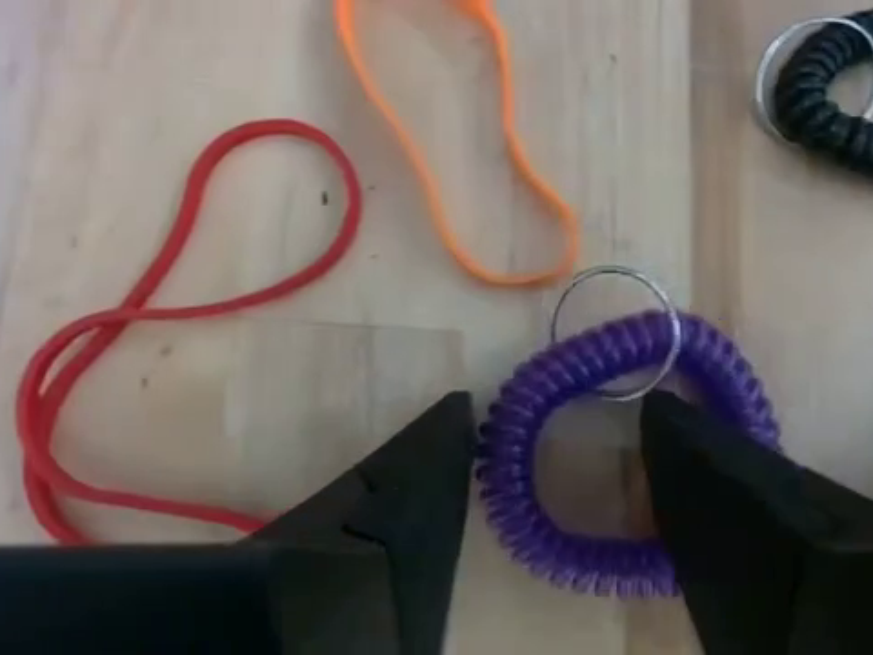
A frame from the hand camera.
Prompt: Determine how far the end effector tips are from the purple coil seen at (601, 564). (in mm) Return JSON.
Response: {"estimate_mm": 24}

